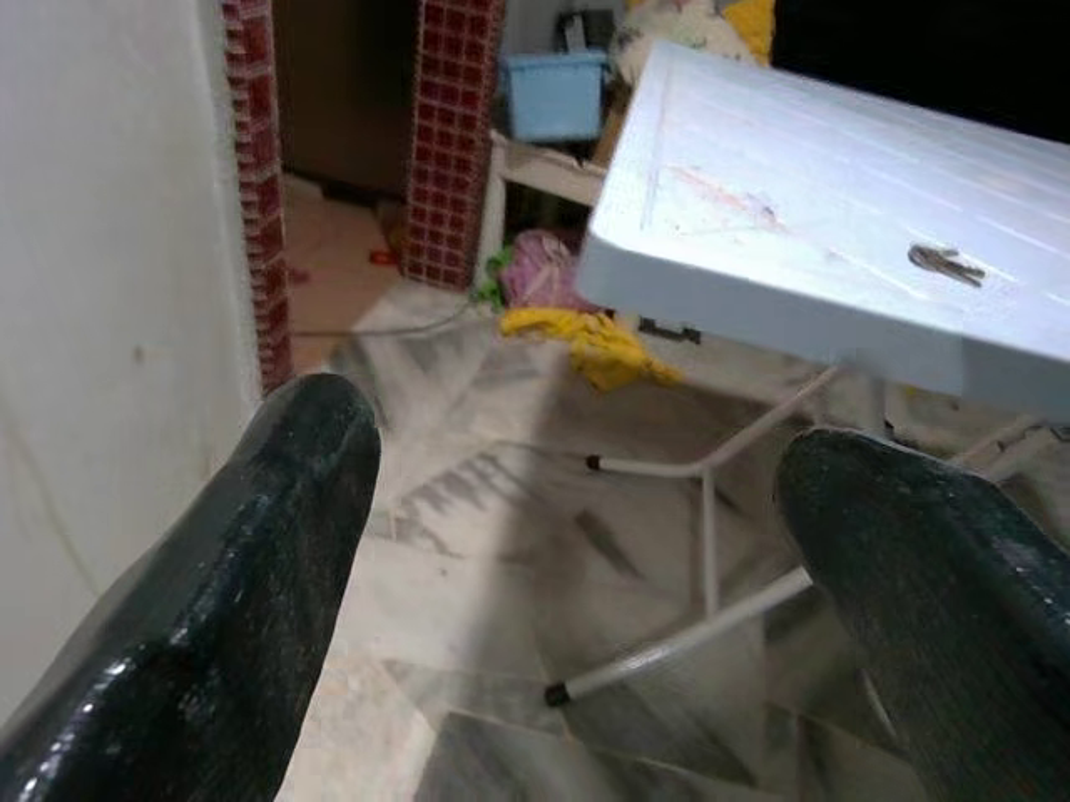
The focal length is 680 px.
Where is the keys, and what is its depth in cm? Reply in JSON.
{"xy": [947, 261], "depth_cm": 46.7}
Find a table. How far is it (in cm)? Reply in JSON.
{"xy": [801, 182], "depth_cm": 54.9}
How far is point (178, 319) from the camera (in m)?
0.680
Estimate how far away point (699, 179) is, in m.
0.501
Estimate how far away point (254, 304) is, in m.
0.776
